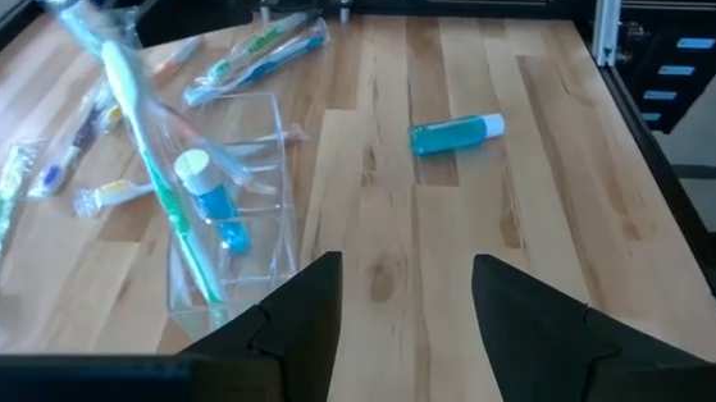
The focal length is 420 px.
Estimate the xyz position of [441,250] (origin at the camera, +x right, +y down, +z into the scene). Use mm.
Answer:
(67, 40, 333)

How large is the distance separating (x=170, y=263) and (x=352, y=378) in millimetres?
169

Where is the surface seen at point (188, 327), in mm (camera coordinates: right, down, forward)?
(-120, 90, 295)

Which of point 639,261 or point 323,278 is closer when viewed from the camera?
point 323,278

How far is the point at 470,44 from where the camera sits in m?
0.53

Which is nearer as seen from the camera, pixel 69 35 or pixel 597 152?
pixel 597 152

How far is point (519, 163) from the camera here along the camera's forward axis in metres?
0.39

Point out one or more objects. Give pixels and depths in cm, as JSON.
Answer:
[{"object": "teal tube", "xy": [210, 200], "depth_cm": 27.3}, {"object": "wrapped green toothbrush", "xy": [150, 164], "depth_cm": 22.0}]

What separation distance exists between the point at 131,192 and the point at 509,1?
0.52m

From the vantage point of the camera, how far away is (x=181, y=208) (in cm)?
23.8

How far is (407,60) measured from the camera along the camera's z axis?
50.1 cm

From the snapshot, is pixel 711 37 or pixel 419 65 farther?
pixel 711 37

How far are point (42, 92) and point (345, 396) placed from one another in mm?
460

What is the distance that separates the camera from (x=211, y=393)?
0.04 m

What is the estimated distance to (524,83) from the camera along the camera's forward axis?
0.47m

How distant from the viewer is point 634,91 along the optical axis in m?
0.62

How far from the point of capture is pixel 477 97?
45.5 centimetres

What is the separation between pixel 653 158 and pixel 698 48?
0.30 metres
